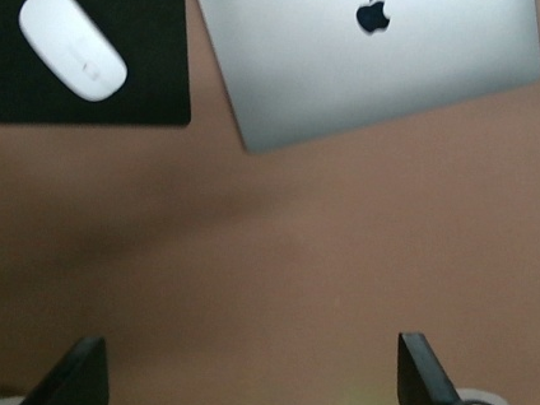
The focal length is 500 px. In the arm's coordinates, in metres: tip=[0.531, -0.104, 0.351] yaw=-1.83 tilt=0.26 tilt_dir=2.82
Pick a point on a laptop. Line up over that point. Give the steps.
Laptop: at (366, 14)
Where the gripper would land: (281, 101)
Offset right in the image ≈ 0.081 m
Offset up in the image ≈ 0.082 m
Image right, in the arm's axes = (cos(yaw), sin(yaw)) = (cos(-1.83), sin(-1.83)) = (-0.256, -0.967)
Image up, in the arm's axes = (-sin(yaw), cos(yaw)) = (0.967, -0.256)
Move = offset right × image right + offset up × image up = 0.081 × (-0.256, -0.967) + 0.082 × (0.967, -0.256) = (0.059, -0.099) m
New position = tip + move = (0.531, -0.104) + (0.059, -0.099) = (0.590, -0.203) m
Distance to move = √(0.059² + (-0.099)²) = 0.115 m
Lined up before the move (within 0.02 m)? 0.115 ≥ 0.02, so no
